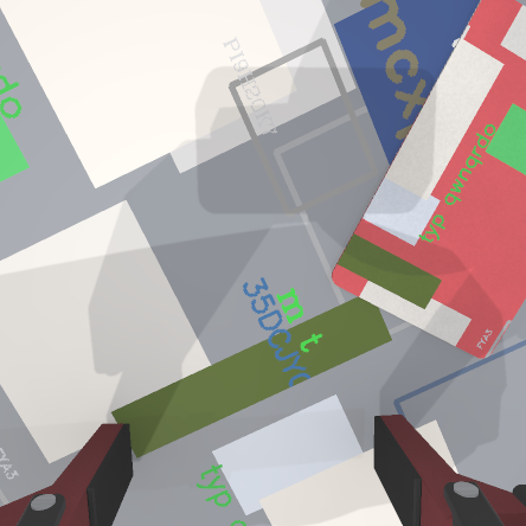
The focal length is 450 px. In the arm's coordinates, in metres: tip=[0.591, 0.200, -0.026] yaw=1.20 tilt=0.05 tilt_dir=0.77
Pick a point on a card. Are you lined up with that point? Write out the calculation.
Card: pixel (487, 178)
Spot straight below the gripper: (251, 437)
Gap right in the image ≈ 0.067 m
Gap up in the image ≈ 0.074 m
Image right, in the arm's axes = (cos(yaw), sin(yaw)) = (cos(1.20), sin(1.20)) = (0.362, 0.932)
Image up, in the arm's axes = (-sin(yaw), cos(yaw)) = (-0.932, 0.362)
Move = gap right · image right + gap up · image up = 0.067 · (0.362, 0.932) + 0.074 · (-0.932, 0.362) = (-0.045, 0.089) m
Target = tip + move = (0.591, 0.200) + (-0.045, 0.089) = (0.546, 0.289) m
Distance to move = √((-0.045)² + 0.089²) = 0.100 m
Lined up (within 0.02 m)? 0.100 ≥ 0.02, so no
